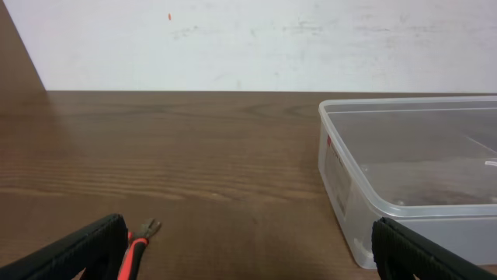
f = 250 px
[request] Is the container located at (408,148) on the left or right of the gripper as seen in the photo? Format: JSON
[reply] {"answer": "right"}
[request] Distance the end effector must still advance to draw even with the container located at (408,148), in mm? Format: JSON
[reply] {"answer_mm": 254}
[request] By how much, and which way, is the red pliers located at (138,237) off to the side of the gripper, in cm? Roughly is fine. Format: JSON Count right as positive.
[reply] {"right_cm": -12}
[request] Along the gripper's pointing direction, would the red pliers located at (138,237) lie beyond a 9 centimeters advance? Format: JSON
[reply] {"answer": true}
